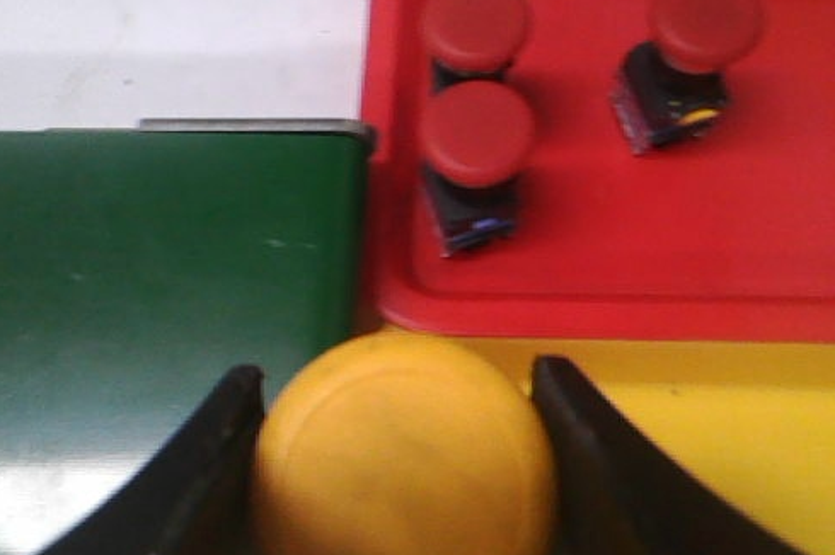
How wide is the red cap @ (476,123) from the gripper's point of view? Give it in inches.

1.4 inches

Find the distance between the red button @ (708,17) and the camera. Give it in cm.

28.6 centimetres

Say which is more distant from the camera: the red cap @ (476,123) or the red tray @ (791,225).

The red tray

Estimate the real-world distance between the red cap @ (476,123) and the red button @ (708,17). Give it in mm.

89 millimetres

